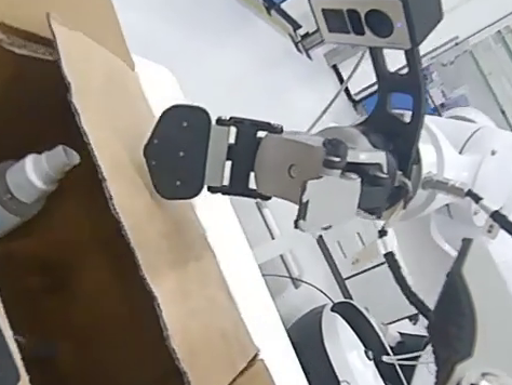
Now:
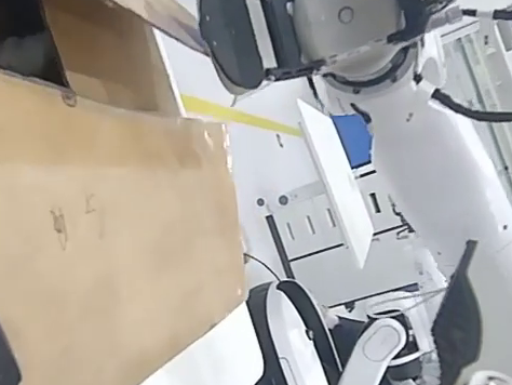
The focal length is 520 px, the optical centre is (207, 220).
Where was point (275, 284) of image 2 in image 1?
[330, 307]
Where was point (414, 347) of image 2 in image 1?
hidden
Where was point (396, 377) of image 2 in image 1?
out of view
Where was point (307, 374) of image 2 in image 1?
out of view
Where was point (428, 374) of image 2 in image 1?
out of view
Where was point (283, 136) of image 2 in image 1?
hidden
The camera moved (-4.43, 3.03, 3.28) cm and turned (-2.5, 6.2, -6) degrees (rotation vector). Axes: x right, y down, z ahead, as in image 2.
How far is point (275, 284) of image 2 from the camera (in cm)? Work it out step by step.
Match in image 1: (330, 307)
Lens distortion: small
Without the rotation = (330, 307) rotated by (2.5, -6.2, 6) degrees = (263, 292)
Parallax in x = 263 - 275 = -12 px
Pixels from centre = 263 - 207 = 56 px
Depth = (focal length * move right - pixels from centre * move ahead) / parallax = (520 * (-4.43) - 56 * 3.28) / (-12) = (-2303.6 - 183.68) / (-12) = -2487.28 / (-12) = 207.3 cm
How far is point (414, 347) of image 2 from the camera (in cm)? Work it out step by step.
Match in image 1: hidden, so can't triangulate
Estimated depth: about 194.9 cm
